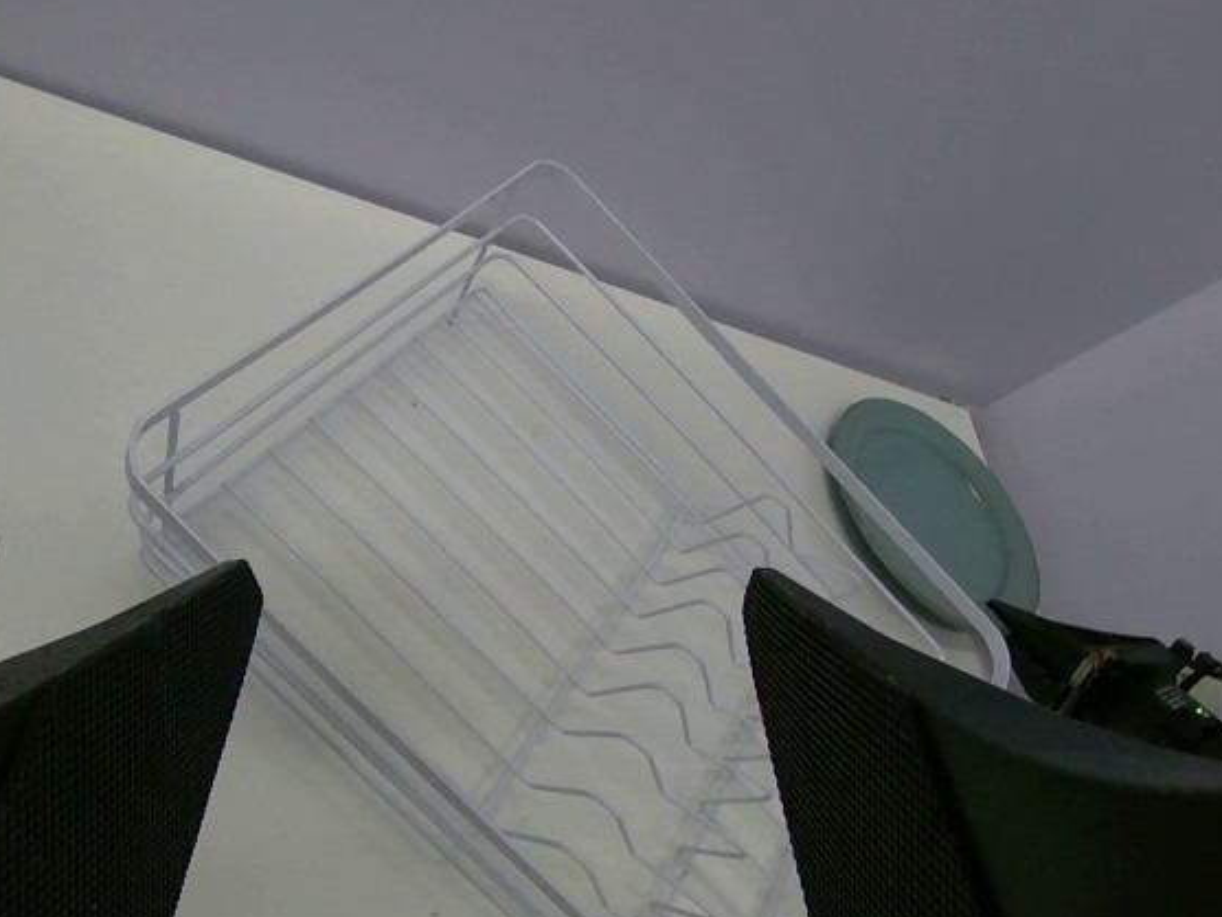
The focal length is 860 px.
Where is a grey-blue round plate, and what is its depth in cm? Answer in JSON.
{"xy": [924, 474], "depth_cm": 73.9}
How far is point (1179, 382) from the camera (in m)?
0.73
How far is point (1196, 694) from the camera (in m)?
0.57
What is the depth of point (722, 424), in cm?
63.6
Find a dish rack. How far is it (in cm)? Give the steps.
Pixel: (501, 479)
Endpoints: (391, 797), (787, 401)
Size in the image = √((787 - 391)² + (797 - 401)²) = 560 px
Physical size ≈ 30.4 cm
Depth = focal length × physical size / size in the image = 860 × 30.4 / 560 = 46.7 cm
